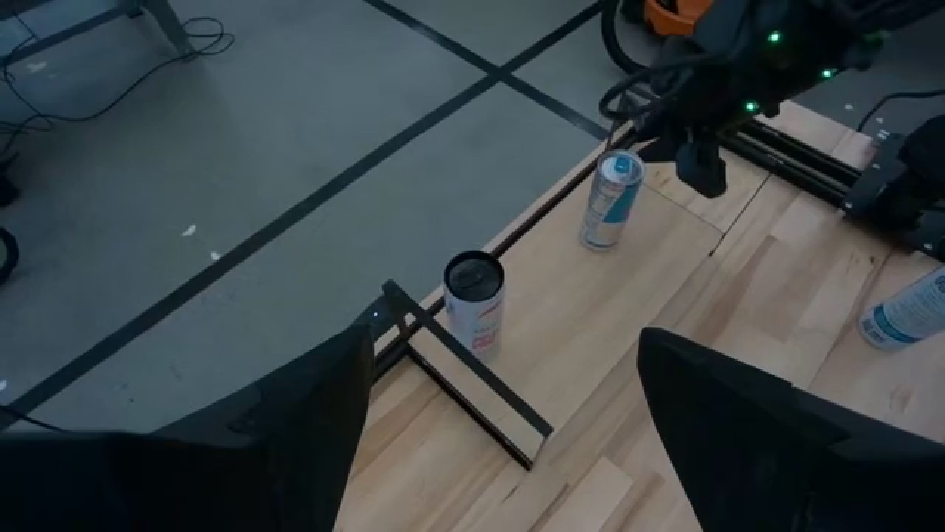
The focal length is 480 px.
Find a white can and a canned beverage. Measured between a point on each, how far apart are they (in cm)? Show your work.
White can: pixel (904, 319), depth: about 55.4 cm
Canned beverage: pixel (622, 169), depth: about 53.2 cm
Gap in the image plane: about 37.9 cm
Depth gap = 55.4 - 53.2 = 2.2 cm
Straight-line distance = sqrt(gap in the image plane^2 + depth gap^2) = sqrt(37.9^2 + 2.2^2) = 38.0 cm
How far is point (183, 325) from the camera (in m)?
1.55
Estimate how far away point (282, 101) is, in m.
2.14
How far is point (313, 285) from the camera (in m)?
1.63
